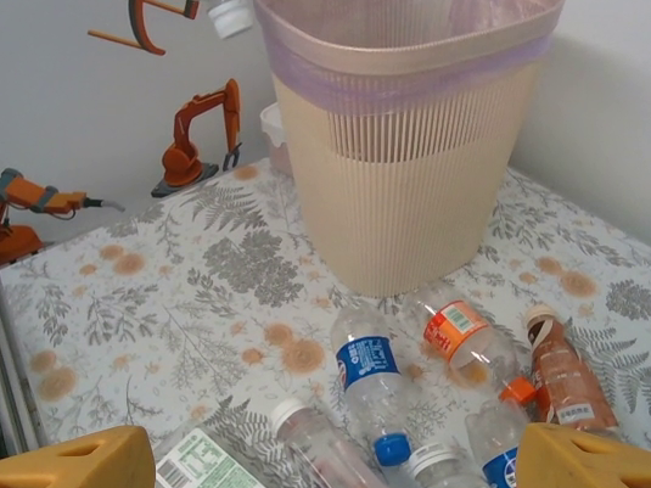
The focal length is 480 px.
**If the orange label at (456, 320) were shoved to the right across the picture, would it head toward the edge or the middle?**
The edge

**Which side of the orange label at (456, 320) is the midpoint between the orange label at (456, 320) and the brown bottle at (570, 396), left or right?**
Right

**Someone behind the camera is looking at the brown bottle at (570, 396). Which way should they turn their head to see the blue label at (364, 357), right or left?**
Left

